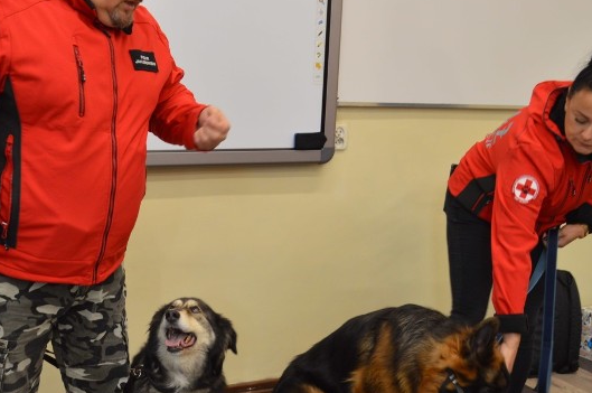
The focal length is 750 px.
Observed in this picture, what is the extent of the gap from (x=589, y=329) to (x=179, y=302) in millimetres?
2443

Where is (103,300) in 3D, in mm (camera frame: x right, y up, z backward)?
(-501, -271, -1905)

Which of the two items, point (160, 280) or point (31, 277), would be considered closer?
point (31, 277)

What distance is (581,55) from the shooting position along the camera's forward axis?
145 inches

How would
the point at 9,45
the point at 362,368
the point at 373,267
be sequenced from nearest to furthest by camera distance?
the point at 9,45, the point at 362,368, the point at 373,267

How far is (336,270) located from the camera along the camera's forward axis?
3.21 m

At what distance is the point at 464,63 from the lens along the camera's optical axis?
11.0 feet

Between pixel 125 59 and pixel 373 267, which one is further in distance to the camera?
pixel 373 267

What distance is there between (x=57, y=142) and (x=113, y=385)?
28.1 inches

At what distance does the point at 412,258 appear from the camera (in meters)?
3.39

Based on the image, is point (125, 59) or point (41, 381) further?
point (41, 381)

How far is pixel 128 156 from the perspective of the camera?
5.82 ft

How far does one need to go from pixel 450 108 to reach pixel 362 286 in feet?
2.87

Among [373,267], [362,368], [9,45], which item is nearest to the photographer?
[9,45]

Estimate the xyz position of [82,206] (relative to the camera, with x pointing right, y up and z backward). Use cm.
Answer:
(-50, -2, -171)

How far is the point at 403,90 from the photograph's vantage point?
10.6 ft

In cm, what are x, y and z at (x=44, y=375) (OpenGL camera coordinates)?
(-92, -65, -264)

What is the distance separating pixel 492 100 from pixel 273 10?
3.90ft

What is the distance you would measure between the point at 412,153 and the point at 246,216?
0.83 metres

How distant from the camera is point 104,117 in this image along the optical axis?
67.3 inches

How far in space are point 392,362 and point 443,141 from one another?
4.38 feet

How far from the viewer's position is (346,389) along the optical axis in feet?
8.14

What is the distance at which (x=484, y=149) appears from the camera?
8.41 ft
